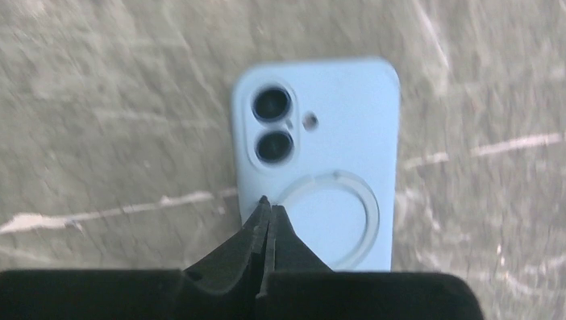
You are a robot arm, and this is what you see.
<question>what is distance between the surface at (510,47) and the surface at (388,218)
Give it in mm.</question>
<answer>About 108 mm.</answer>
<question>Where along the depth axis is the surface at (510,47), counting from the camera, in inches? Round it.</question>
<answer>About 7 in.</answer>
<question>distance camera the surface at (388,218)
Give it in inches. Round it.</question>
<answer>About 7 in.</answer>
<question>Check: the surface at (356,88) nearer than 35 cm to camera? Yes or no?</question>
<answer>Yes.</answer>
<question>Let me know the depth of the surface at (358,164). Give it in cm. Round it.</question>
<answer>About 16 cm.</answer>
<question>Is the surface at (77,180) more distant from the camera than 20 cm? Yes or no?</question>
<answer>No.</answer>
